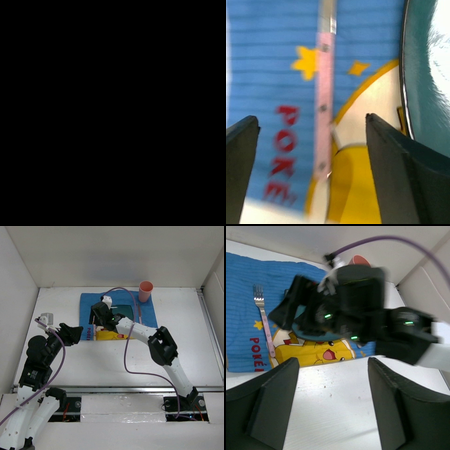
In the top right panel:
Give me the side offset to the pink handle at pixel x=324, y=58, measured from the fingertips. 9 millimetres right
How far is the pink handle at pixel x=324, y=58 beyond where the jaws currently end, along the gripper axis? About 75 millimetres
